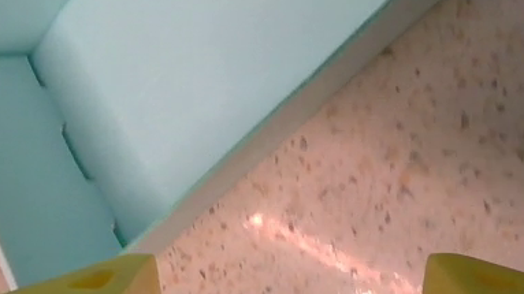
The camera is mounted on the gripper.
(1) Does the box @ (212,21) lie closer than 50 millimeters to the tips of the claw?
Solution: nope
